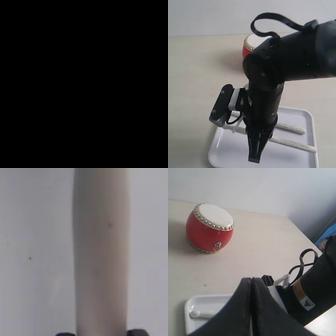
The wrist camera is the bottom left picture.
Prompt: What's the distance to the surface at x=54, y=169 from the camera position?
Response: 160 mm

Prompt: What depth does the camera see the surface at x=62, y=232 at?
Response: 166 mm

Prompt: Distance of the surface at x=48, y=334 from the lens?
Response: 178 mm

Prompt: How much distance separates the camera from the surface at x=167, y=322?
Response: 176 mm

Prompt: How far is the surface at x=22, y=197 from me, looking through this camera?
Response: 162 mm

Prompt: What depth does the camera see the surface at x=73, y=286 at?
Response: 172 mm

